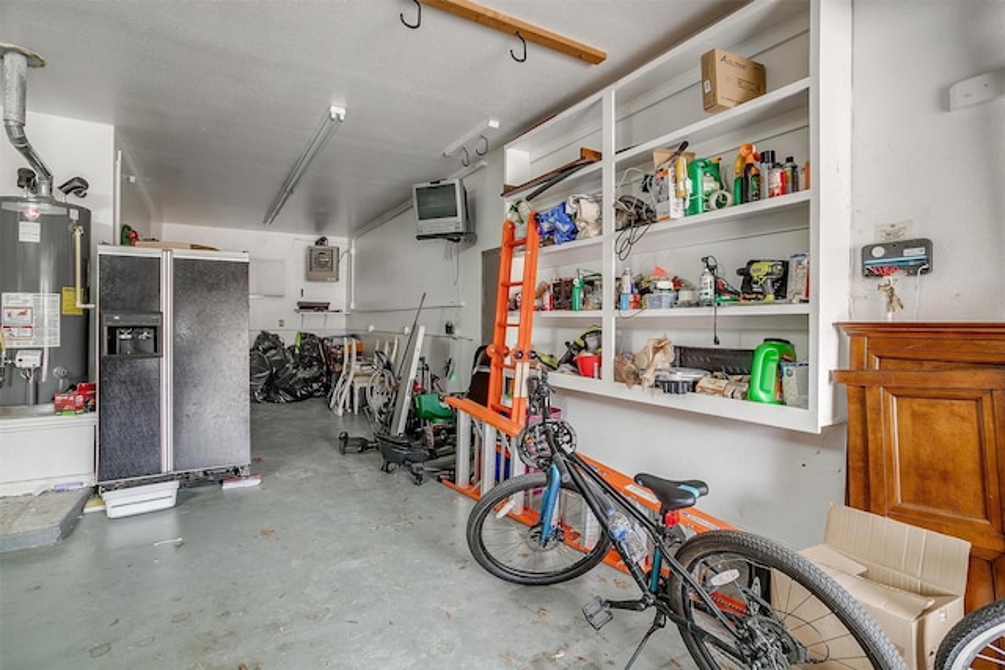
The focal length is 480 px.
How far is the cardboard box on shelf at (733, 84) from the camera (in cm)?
226.2
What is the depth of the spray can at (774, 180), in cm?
215.0
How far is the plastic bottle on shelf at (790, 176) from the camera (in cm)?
213.7
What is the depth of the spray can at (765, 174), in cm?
222.1
